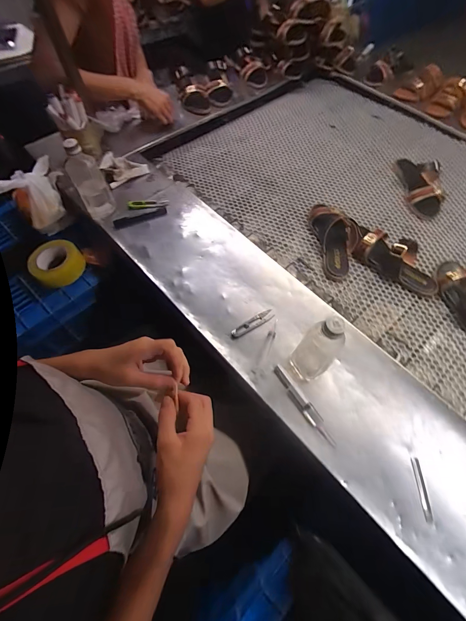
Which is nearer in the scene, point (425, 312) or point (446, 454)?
point (446, 454)

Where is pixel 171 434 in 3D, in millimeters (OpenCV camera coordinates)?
(-78, 157, 368)

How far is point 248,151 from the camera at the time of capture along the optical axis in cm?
96.3

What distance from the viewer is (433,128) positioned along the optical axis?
102.6 centimetres

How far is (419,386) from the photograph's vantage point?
21.36 inches

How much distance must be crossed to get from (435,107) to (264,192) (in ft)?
2.373

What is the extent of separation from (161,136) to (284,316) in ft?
2.324

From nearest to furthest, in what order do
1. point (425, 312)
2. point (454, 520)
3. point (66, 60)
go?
point (454, 520) → point (425, 312) → point (66, 60)

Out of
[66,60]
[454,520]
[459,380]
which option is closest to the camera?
[454,520]

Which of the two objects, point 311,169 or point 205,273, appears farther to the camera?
point 311,169

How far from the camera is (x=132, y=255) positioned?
0.689 meters

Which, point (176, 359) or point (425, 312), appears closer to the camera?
point (176, 359)

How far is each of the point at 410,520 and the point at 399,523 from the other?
0.060ft

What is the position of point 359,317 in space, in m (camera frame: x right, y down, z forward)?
(0.283, 0.016, 0.654)

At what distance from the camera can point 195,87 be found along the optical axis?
99.1cm

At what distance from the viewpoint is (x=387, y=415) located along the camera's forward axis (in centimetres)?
51.7

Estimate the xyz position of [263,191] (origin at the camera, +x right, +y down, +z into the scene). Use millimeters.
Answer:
(90, -356, 875)

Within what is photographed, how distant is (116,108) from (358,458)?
1.141m

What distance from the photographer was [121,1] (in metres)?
0.852

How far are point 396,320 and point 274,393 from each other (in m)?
0.332

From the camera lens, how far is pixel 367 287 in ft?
2.262

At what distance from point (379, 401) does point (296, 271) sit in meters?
0.332

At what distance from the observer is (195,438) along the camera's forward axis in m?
0.370
